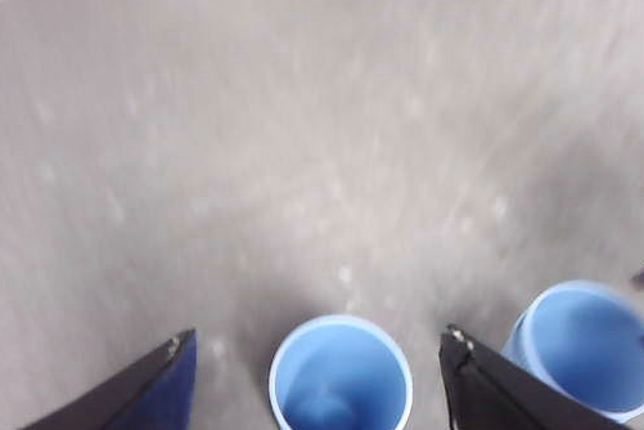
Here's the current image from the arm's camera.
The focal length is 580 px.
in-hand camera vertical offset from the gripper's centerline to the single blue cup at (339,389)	19.1 cm down
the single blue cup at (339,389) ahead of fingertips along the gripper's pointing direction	24.8 cm
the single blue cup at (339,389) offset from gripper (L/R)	1.4 cm to the right
